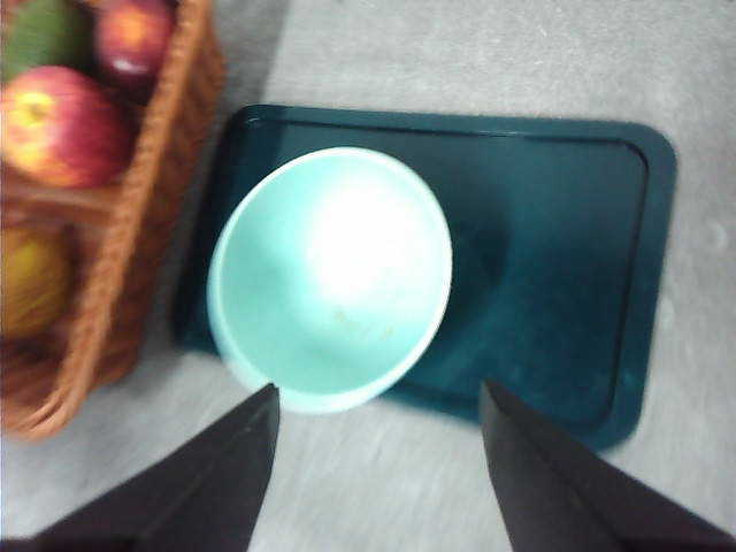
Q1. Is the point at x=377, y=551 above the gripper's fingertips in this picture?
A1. No.

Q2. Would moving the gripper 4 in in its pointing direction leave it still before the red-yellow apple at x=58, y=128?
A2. Yes.

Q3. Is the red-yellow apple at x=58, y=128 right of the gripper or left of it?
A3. left

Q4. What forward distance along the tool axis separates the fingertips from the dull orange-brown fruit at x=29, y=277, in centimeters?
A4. 18.5

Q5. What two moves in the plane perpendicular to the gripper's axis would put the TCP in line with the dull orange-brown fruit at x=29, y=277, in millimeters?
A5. 208 to the left; 42 down

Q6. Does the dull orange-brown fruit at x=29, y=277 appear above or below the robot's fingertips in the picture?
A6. Above.

